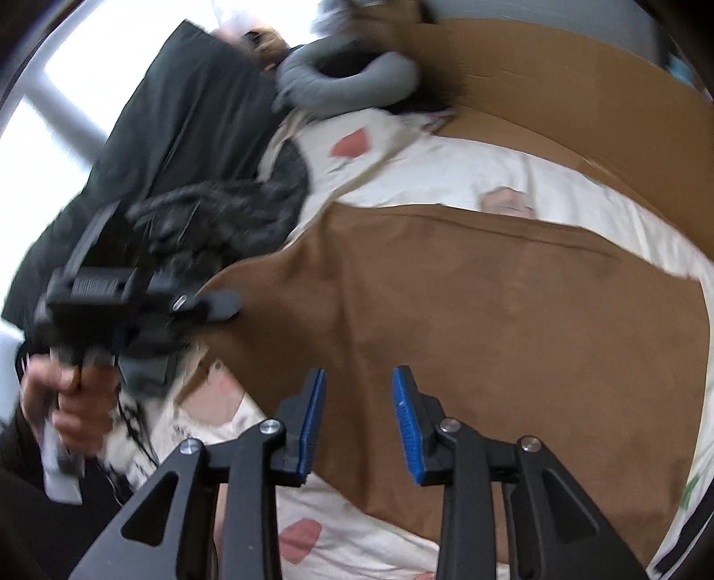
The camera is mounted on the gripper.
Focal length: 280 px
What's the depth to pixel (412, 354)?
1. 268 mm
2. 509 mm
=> 1.
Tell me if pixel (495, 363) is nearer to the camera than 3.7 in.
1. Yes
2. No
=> 2.
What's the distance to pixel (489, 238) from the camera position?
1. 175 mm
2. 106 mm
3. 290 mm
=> 3.
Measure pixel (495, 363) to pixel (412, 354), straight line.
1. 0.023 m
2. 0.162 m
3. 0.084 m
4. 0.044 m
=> 3.
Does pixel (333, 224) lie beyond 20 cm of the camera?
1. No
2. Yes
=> 2.
